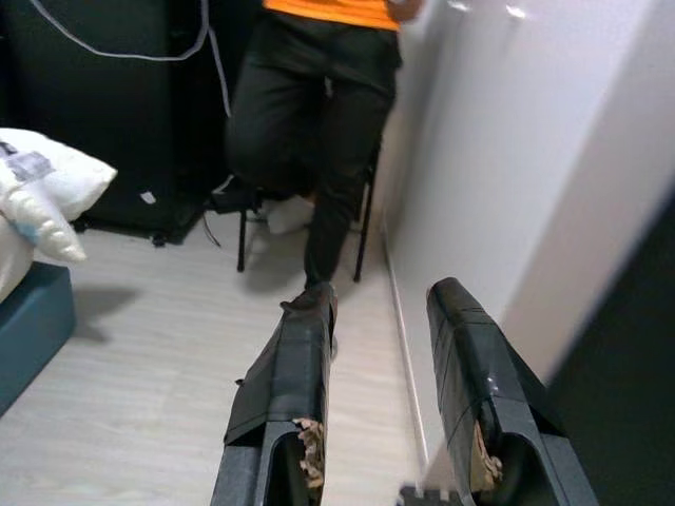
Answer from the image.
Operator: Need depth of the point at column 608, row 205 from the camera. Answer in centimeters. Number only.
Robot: 47.5
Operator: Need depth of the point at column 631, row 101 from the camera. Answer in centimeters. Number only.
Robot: 42.0
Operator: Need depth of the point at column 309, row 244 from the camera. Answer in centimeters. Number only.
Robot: 113.1
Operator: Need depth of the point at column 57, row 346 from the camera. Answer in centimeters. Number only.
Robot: 100.0
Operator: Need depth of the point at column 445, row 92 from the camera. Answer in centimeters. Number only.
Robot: 103.0
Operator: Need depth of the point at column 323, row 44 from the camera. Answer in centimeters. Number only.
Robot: 92.7
